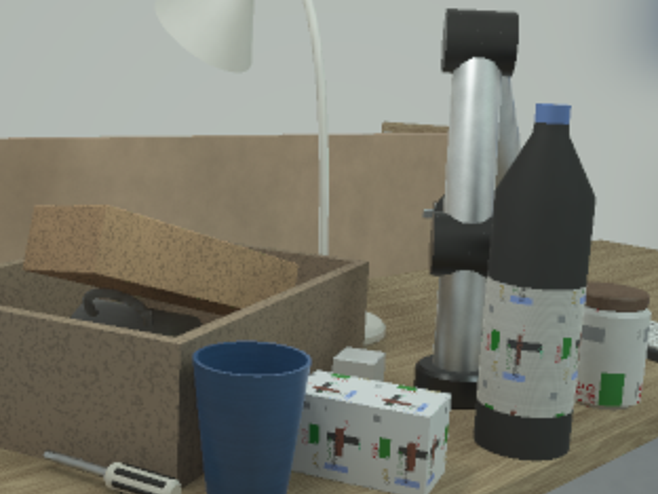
**please estimate depth for the jar @ (612,347)**
0.992 meters

**Relative to the screwdriver @ (127,480), how far back does the spot at pixel (418,374) sit?**
0.264 meters

**I'd like the distance from the camera to the cup @ (249,419).**
0.716 meters

**depth of the box @ (150,258)**
0.852 meters

**How far is the jar @ (612,347) to the screwdriver @ (127,480)?**
0.514 meters

**Estimate how far from the lens the spot at pixel (55,286) is.**
1.047 meters

